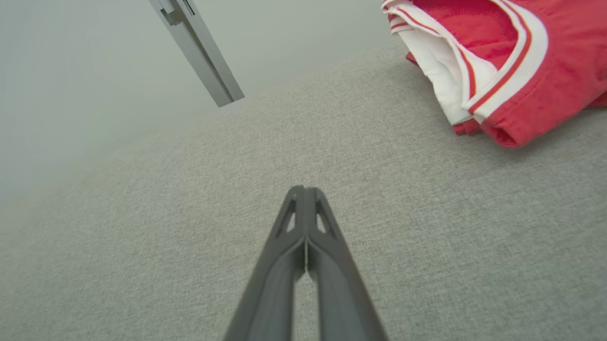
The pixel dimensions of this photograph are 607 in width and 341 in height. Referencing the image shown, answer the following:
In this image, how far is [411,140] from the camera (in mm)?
226

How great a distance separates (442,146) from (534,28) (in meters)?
0.094

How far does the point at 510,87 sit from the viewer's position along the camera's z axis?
0.173 meters

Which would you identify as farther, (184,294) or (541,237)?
(184,294)

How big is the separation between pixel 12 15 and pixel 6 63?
0.108 metres

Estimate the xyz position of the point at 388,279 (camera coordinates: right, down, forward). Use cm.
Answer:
(4.7, 6.0, 16.0)

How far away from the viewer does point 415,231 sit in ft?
0.570

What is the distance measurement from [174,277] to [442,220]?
188mm

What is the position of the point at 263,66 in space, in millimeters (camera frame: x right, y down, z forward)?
(-96, -254, 709)

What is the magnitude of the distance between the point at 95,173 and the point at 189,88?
35.6cm

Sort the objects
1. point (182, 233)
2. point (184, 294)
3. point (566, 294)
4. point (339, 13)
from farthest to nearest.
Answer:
point (339, 13), point (182, 233), point (184, 294), point (566, 294)

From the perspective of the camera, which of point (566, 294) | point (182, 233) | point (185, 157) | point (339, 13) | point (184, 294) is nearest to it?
point (566, 294)

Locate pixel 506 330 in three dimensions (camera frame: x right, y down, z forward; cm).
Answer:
(9.1, 7.2, 12.8)

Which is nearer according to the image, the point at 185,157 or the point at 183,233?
the point at 183,233

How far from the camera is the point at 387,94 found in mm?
283

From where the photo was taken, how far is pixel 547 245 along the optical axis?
14.5cm

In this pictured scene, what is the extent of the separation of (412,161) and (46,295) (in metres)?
0.339

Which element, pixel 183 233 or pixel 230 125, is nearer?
pixel 183 233

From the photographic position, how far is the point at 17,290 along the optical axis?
0.898 feet

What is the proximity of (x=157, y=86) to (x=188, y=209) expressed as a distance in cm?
52.5

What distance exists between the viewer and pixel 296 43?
0.680m

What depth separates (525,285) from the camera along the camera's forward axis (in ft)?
0.449

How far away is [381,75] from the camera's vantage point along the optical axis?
0.318 metres
